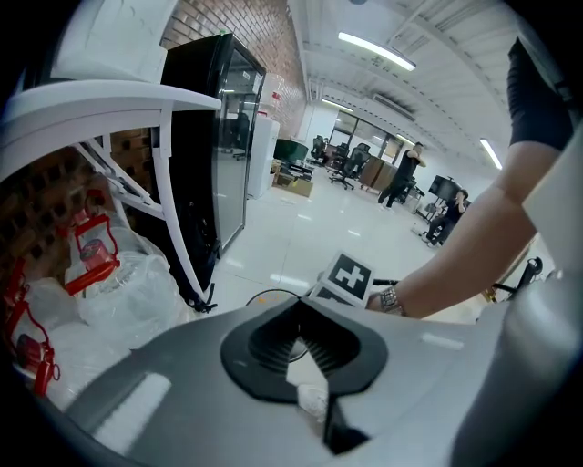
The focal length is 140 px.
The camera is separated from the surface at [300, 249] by 105.4 centimetres.
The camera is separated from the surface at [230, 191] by 66.2 centimetres.
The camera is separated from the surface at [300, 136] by 421.9 centimetres.
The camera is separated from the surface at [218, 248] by 64.2 centimetres.
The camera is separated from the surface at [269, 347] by 6.8 centimetres.
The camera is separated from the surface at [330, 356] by 6.9 centimetres.
